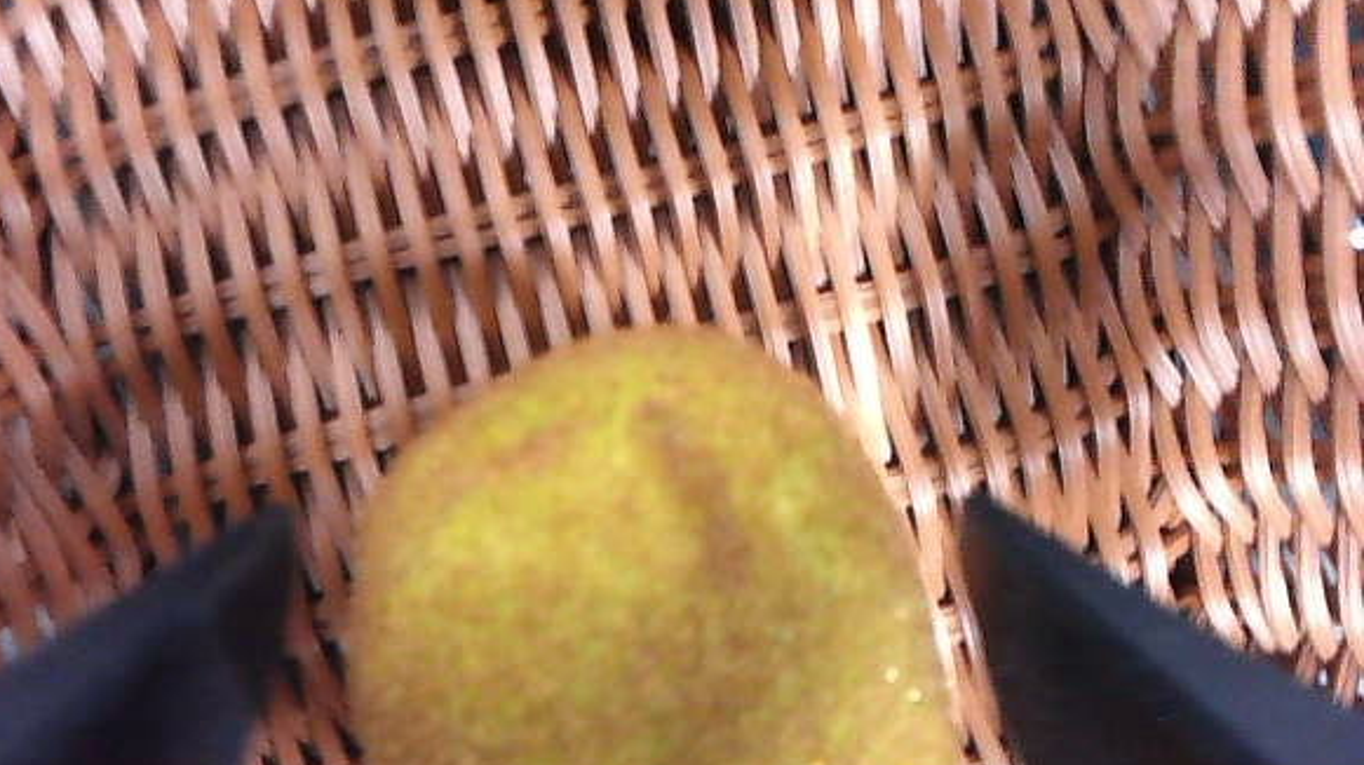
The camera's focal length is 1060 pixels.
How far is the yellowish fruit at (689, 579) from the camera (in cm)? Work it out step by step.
Physical size ≈ 5.2 cm
Opposite edges: (355, 579), (919, 579)
Apparent size = 919 - 355 = 564 px
Distance = focal length · physical size / apparent size = 1060 · 5.2 / 564 = 9.8 cm
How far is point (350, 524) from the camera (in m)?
0.137
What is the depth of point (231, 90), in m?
0.131
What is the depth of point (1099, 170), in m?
0.136
